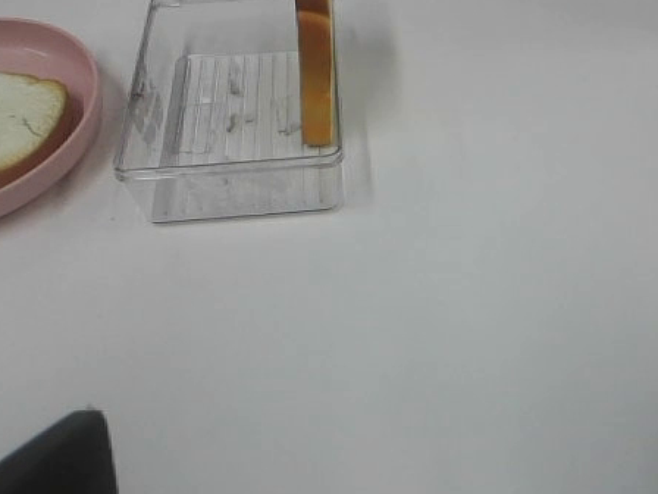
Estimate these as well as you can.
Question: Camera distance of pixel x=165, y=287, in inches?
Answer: Roughly 16.9 inches.

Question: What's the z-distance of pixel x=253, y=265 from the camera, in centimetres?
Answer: Roughly 43.4 centimetres.

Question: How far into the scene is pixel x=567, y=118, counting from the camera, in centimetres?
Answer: Roughly 49.6 centimetres.

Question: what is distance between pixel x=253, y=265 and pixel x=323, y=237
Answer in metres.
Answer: Roughly 0.045 metres.

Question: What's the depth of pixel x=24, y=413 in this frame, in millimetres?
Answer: Roughly 382 millimetres.

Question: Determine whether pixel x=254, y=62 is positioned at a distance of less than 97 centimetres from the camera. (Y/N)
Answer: Y.

